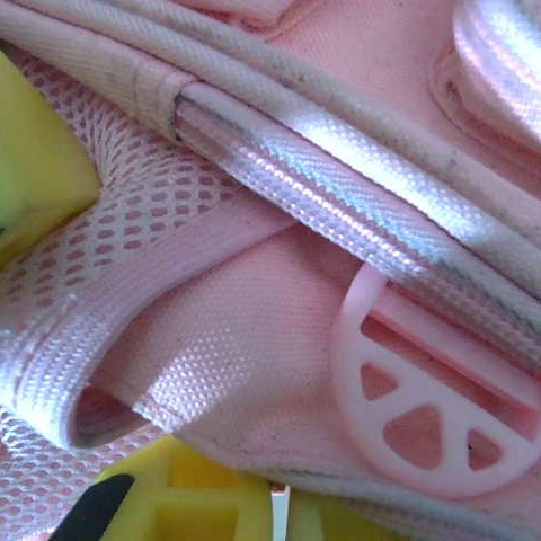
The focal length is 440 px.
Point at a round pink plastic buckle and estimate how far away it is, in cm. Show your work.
Location: (489, 448)
Edges: (334, 343), (529, 466)
Size in the image = √((529 - 334)² + (466 - 343)²) = 231 px
Actual size ≈ 3.2 cm
Depth = focal length · actual size / size in the image = 440 · 3.2 / 231 = 6.1 cm
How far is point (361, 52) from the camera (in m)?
0.09
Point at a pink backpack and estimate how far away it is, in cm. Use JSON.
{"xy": [346, 273], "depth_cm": 7.4}
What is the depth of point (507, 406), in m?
0.07
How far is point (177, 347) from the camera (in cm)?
6.5
